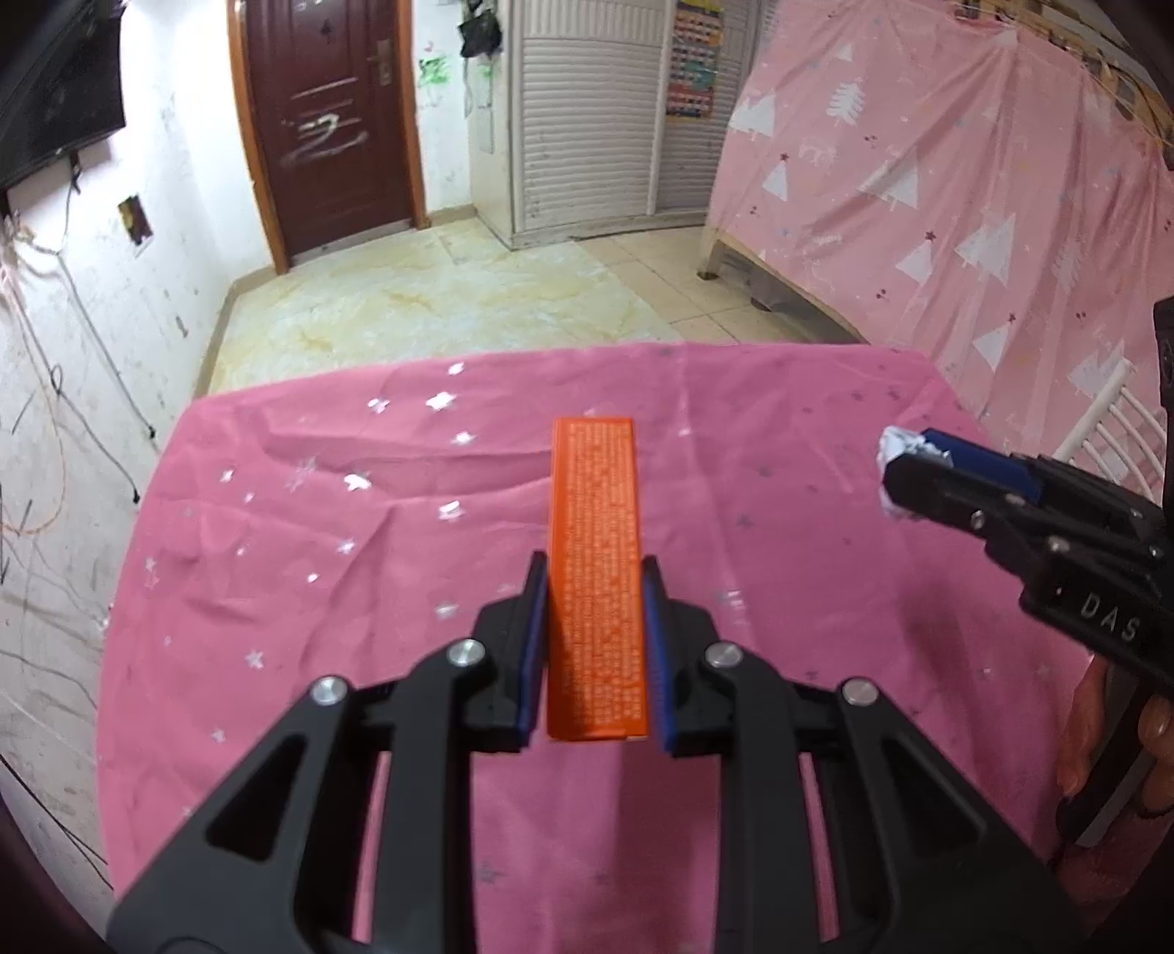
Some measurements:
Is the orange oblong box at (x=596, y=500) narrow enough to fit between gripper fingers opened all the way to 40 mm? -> Yes.
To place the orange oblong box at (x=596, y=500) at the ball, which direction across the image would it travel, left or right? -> Right.
